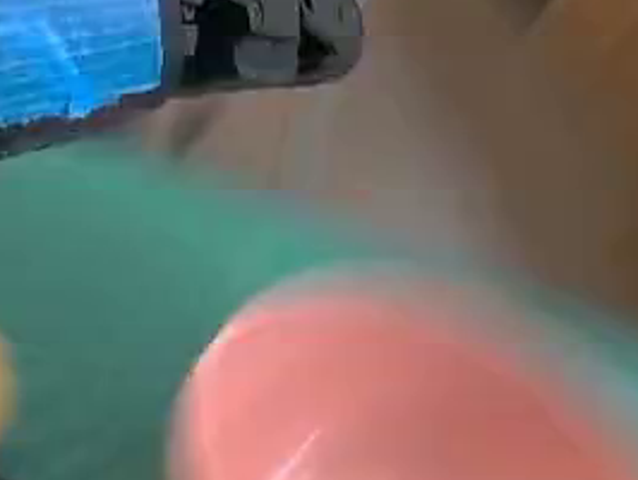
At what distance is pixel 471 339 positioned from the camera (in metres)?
0.376

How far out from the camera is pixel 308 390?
360 mm

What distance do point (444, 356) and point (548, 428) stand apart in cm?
4.6

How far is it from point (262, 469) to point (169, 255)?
165 mm

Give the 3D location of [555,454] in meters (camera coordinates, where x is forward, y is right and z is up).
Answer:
(0.368, 0.088, -0.081)

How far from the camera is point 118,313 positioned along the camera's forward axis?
439 millimetres

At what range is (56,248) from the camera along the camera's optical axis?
1.484 feet

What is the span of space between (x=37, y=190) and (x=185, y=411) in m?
0.225

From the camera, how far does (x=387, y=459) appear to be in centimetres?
37.8

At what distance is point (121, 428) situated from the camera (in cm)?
39.3

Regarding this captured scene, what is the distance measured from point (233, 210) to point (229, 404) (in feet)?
0.723

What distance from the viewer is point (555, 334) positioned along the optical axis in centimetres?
55.3

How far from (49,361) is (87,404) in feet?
0.090

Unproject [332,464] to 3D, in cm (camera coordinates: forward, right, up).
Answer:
(37.1, 0.5, -8.8)

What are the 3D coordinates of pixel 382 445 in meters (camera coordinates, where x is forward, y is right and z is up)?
(0.378, 0.024, -0.081)

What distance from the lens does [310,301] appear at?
1.144ft

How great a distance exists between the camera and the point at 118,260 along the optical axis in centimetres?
46.4
